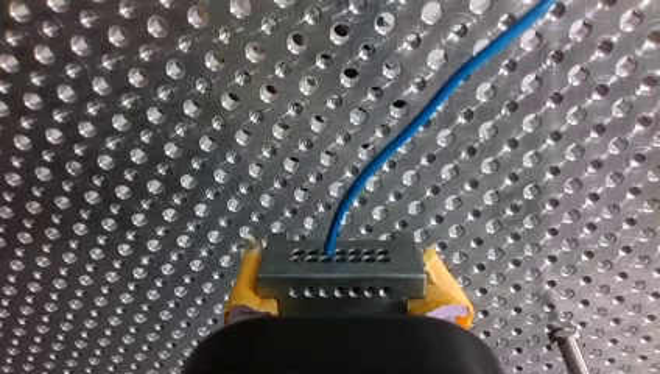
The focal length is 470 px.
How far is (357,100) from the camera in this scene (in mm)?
227

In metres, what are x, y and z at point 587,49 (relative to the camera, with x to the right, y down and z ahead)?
(0.111, -0.066, 0.205)

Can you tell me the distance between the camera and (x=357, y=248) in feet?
0.43

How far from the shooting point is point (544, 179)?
0.24m

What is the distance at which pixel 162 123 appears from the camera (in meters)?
0.24

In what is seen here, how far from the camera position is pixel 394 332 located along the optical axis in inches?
3.49

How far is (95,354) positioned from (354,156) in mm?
264

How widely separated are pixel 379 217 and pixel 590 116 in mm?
116

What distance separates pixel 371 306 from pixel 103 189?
0.20 metres

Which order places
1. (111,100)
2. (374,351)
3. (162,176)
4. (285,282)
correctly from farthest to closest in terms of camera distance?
1. (162,176)
2. (111,100)
3. (285,282)
4. (374,351)

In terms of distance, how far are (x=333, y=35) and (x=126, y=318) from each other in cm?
24.7

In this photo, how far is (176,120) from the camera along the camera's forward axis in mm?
240

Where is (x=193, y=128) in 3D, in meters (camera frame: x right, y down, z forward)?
(-0.071, -0.037, 0.242)

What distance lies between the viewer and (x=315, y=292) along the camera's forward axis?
0.12 meters

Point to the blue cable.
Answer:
[405, 133]

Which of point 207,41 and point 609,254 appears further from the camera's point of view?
point 609,254

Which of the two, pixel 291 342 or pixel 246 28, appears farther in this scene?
pixel 246 28

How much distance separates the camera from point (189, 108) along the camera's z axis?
9.27 inches
